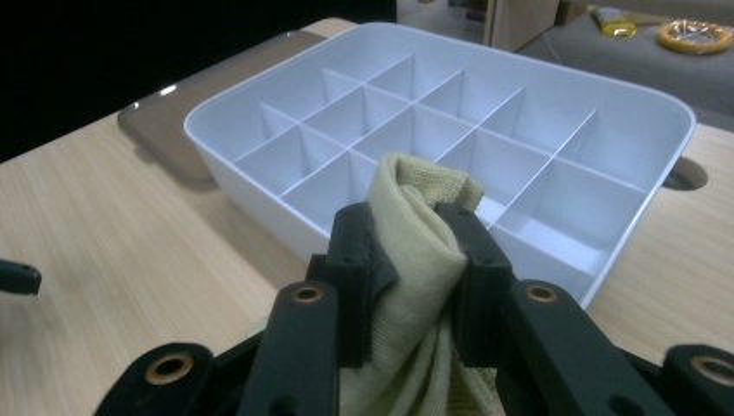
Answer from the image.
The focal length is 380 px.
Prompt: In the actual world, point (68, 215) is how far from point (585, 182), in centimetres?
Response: Roughly 44.5 centimetres.

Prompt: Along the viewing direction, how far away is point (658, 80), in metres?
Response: The camera is 1.709 metres from point (658, 80).

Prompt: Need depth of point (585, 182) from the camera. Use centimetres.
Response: About 25.0 centimetres.

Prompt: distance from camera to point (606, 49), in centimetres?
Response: Its depth is about 195.0 centimetres.

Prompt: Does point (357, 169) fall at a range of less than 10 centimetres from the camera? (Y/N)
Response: N

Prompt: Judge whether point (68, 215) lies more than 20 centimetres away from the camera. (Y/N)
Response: Y

